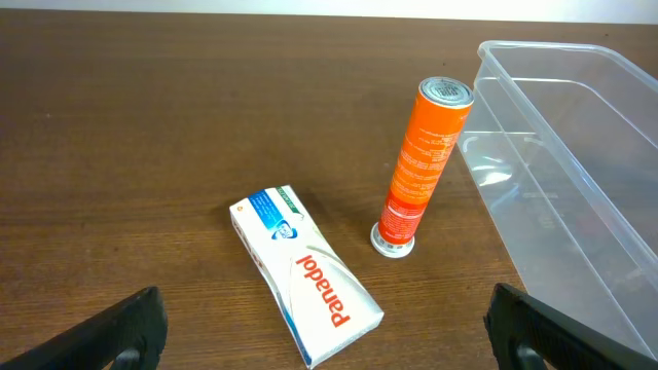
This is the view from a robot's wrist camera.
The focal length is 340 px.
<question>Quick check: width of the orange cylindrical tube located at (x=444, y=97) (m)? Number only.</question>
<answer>0.026</answer>
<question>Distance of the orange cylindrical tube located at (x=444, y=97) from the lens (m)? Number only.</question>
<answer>0.161</answer>
